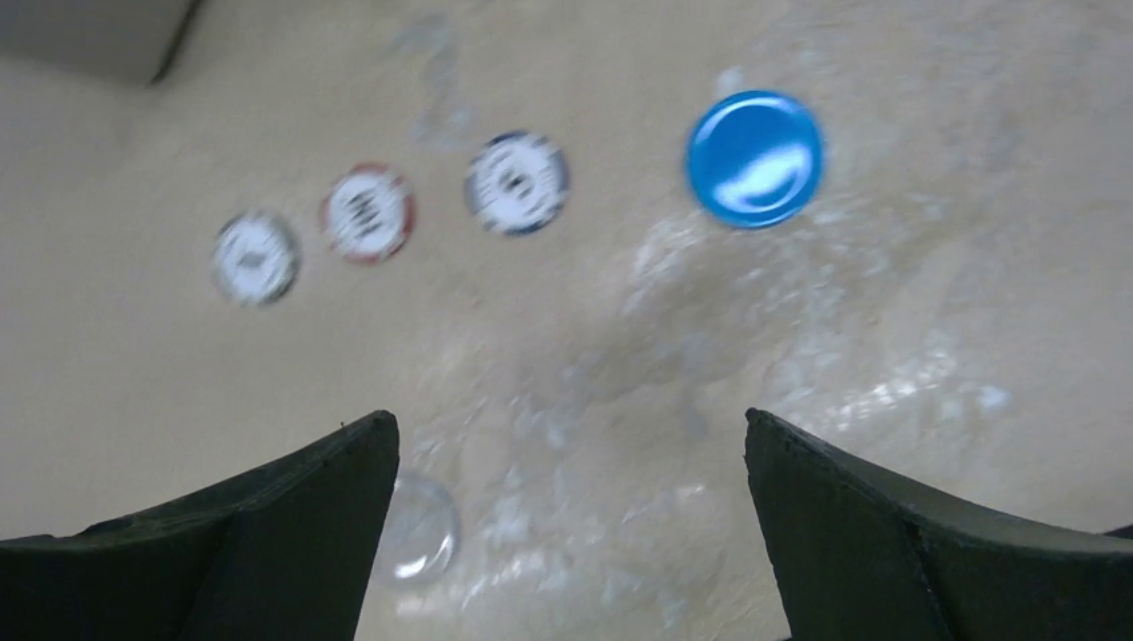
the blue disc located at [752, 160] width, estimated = 49 millimetres
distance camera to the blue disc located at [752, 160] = 214 millimetres
